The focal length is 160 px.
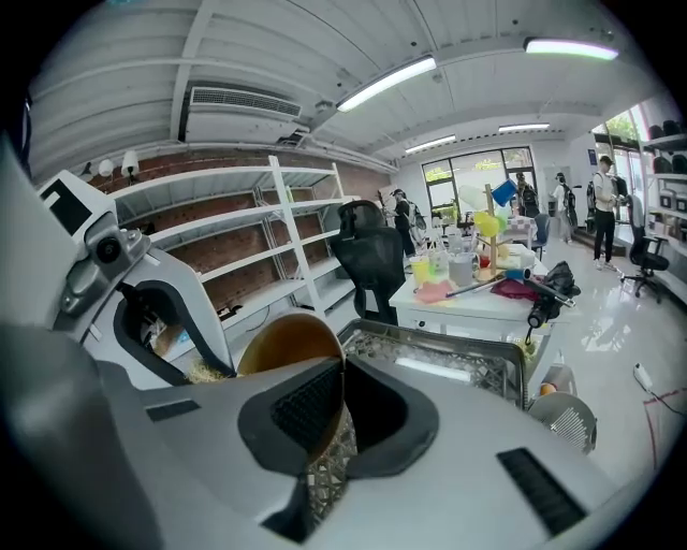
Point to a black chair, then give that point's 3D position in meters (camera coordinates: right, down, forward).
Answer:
[369,258], at (0.124, -0.085, 0.860)

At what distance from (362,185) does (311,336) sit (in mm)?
4115

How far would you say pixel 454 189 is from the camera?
3.72 metres

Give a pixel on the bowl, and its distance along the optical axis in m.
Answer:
[284,342], 0.141 m

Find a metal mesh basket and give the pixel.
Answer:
[461,365]

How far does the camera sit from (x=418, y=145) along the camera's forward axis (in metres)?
2.92

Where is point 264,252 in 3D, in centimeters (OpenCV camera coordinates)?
(-74.3, -19.3, 137.0)

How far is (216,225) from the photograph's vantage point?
1.15m

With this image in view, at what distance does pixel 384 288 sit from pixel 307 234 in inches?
71.69

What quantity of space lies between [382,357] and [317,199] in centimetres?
259.5

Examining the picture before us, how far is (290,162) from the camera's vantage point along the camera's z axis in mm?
2171

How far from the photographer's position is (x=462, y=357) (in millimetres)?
368

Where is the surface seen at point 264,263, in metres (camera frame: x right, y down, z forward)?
(-1.040, -0.133, 1.922)

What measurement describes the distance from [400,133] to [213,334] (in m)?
4.15

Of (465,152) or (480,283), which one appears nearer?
(480,283)

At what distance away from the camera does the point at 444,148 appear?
3.37 metres

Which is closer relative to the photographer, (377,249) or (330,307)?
(377,249)

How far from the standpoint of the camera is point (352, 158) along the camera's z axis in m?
2.89

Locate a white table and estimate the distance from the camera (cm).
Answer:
(472,305), 38.8 cm

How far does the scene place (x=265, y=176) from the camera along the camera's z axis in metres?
1.49

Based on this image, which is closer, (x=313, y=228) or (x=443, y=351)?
(x=443, y=351)
